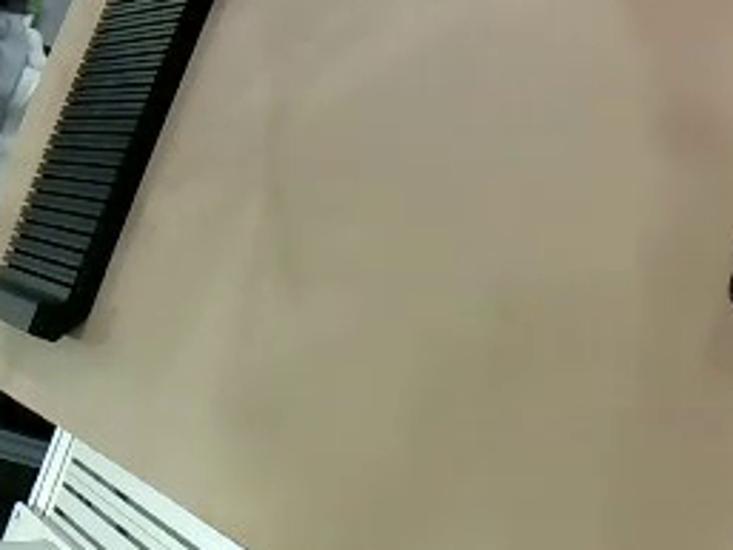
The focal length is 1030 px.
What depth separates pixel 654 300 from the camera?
0.474 meters

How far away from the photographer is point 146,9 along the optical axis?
0.927 metres

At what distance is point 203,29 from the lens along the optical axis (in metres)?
0.884

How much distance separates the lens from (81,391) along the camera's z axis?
2.694 feet

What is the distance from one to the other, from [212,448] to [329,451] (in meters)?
0.114

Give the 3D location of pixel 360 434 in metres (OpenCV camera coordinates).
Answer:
(-0.003, 0.090, 0.578)

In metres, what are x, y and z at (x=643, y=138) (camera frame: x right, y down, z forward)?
(0.142, -0.071, 0.510)

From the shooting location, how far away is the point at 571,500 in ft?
1.532

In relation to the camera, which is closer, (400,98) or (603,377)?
(603,377)

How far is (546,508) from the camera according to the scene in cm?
47.4

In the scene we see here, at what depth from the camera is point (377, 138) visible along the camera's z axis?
66.2 centimetres

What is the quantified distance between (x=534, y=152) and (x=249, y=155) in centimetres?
27.1

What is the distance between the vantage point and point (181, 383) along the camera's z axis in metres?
0.724

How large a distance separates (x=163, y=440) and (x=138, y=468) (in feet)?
0.110

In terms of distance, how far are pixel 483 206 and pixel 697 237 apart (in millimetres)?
140

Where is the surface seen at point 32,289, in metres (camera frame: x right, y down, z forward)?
(-0.298, 0.010, 0.885)

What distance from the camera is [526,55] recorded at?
1.935 feet

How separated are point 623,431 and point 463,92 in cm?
24.7

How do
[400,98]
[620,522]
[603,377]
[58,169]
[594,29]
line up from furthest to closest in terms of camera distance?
[58,169], [400,98], [594,29], [603,377], [620,522]

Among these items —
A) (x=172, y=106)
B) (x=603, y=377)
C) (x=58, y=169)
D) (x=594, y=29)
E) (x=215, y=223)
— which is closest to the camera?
(x=603, y=377)

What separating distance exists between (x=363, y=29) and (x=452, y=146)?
0.492 ft

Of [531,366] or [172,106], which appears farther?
[172,106]

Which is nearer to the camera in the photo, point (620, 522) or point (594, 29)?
point (620, 522)
